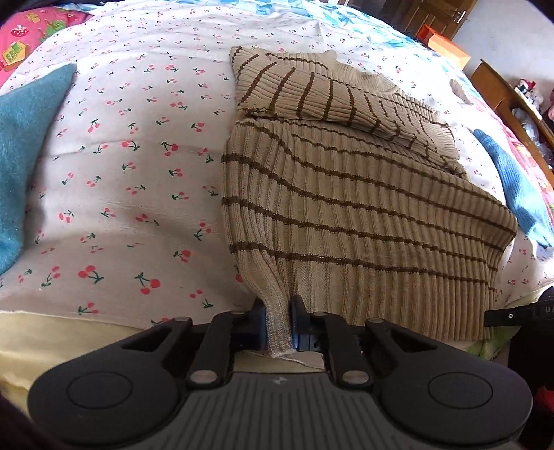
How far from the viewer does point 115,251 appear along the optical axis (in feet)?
0.457

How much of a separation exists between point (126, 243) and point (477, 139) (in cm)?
60.0

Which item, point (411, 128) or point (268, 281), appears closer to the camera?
point (268, 281)

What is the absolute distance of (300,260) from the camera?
173mm

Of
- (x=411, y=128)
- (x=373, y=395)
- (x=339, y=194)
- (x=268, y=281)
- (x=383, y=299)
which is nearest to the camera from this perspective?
(x=373, y=395)

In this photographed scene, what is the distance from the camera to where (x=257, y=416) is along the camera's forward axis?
4.6 centimetres

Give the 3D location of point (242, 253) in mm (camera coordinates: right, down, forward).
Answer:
(-20, 7, 141)

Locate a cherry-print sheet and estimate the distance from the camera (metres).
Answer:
(131, 166), 0.172 metres

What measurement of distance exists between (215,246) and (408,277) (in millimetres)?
156

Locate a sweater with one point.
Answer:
(24,145)

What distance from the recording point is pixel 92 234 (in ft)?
0.514

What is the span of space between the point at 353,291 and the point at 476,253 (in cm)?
18.6

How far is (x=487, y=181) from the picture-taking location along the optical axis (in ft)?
1.077

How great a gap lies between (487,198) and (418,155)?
109 millimetres

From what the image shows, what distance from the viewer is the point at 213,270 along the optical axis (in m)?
0.167

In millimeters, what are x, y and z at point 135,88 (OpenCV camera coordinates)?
(-165, -175, 225)

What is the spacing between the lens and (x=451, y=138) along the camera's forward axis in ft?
1.147

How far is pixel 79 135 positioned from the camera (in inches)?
7.10

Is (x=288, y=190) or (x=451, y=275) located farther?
(x=451, y=275)
